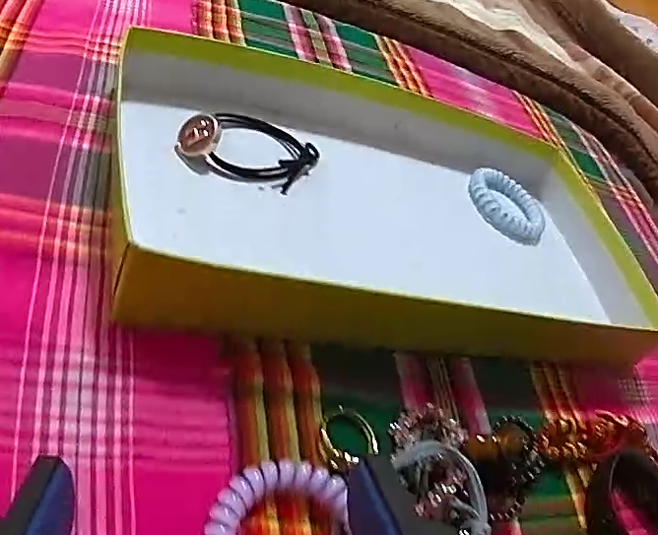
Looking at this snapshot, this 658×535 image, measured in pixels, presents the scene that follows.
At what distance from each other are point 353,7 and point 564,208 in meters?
0.317

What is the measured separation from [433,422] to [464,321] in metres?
0.038

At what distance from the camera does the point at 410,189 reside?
311 millimetres

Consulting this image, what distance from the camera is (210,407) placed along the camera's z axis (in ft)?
0.579

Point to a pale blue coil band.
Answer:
(504, 197)

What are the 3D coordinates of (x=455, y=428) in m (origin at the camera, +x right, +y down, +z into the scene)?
(0.045, 0.054, 0.202)

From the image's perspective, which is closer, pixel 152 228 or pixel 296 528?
pixel 296 528

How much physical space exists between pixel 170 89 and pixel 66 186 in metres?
0.089

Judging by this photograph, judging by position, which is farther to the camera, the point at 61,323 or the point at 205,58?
the point at 205,58

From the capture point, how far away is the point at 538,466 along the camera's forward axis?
0.195 m

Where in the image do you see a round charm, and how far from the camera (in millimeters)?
[247,147], 274 millimeters

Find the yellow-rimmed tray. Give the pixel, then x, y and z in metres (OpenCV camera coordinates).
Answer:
(373, 313), at (0.015, 0.015, 0.203)

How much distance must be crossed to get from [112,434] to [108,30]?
0.244m

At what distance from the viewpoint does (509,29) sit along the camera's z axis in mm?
909

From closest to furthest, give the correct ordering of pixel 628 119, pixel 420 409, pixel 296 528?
pixel 296 528 < pixel 420 409 < pixel 628 119

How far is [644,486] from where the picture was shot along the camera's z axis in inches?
9.28

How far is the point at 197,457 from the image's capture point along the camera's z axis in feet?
0.537

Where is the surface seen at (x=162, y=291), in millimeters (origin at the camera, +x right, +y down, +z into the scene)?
(-48, 7, 172)

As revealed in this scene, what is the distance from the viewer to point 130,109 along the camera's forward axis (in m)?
0.259

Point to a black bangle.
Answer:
[636, 514]

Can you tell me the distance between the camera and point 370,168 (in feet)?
1.012
